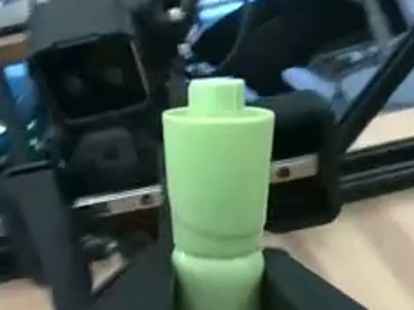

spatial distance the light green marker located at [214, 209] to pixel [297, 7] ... 2.15m
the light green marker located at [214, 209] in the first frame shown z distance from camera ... 0.09m
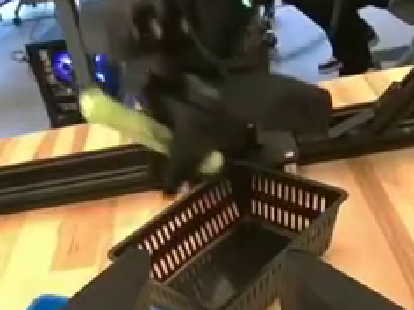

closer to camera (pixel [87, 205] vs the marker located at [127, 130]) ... the marker located at [127, 130]
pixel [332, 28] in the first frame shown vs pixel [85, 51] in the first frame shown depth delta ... 1.97m
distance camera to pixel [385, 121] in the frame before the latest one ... 0.74m
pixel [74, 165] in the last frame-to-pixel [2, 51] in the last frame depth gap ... 3.56m
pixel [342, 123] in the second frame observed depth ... 0.59m
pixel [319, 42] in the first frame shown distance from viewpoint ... 2.23m
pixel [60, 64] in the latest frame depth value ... 2.38m
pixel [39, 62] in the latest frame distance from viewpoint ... 2.41m
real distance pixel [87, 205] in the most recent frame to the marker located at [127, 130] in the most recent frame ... 0.24m
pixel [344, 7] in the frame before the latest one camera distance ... 2.15m
